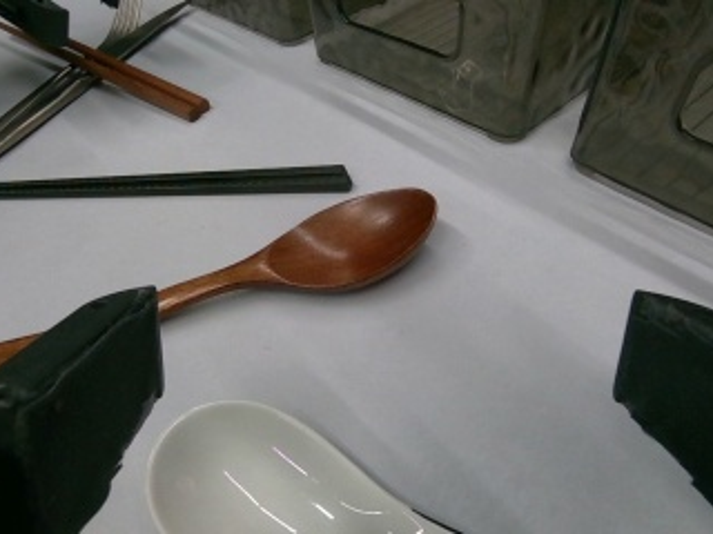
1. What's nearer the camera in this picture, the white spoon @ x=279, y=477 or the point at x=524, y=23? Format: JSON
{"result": "white spoon @ x=279, y=477"}
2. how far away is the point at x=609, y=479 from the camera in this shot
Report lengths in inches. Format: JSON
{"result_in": 5.1}
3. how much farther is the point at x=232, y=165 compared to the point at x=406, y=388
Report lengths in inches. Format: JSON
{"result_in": 3.4}
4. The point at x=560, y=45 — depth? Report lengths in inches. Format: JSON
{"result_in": 8.2}
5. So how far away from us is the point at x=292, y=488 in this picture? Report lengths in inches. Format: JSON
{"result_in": 4.9}
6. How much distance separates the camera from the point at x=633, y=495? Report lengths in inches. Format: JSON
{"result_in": 5.0}
